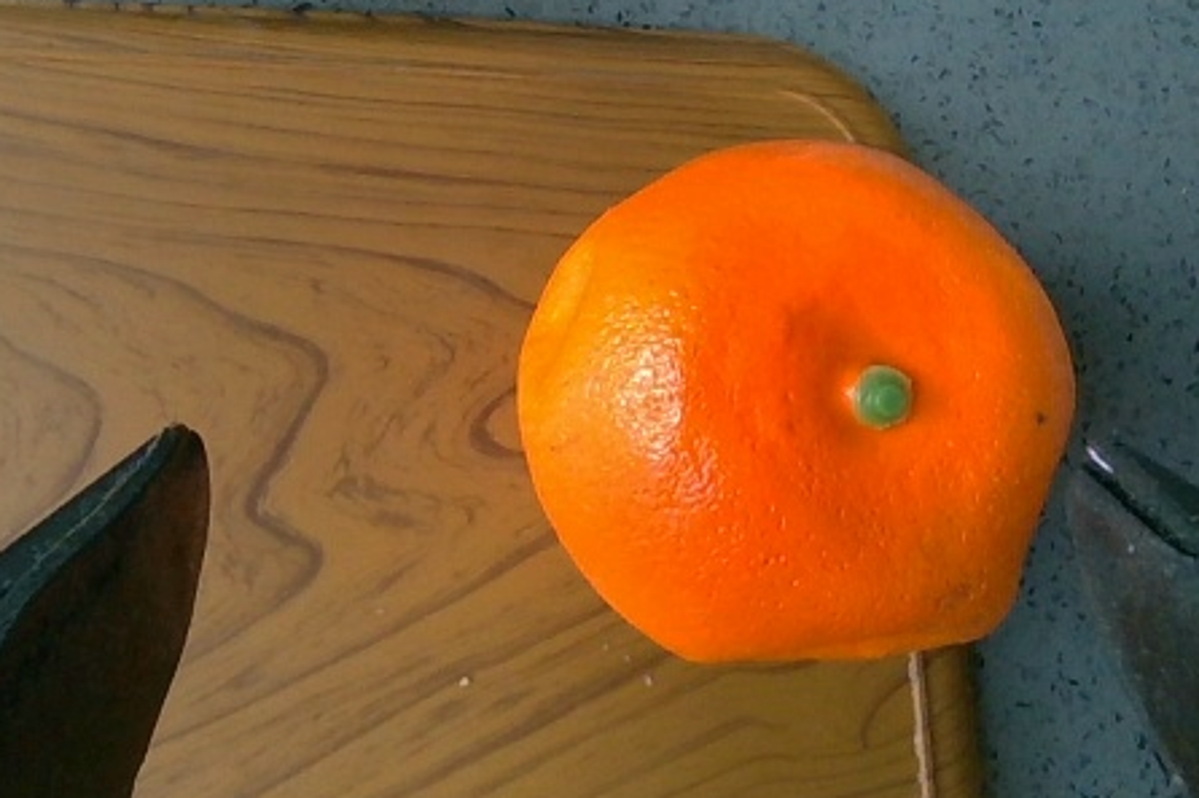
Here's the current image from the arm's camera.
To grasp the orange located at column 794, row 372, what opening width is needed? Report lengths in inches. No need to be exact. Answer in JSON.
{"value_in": 3}

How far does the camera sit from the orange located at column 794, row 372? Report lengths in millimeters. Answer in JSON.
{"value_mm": 128}

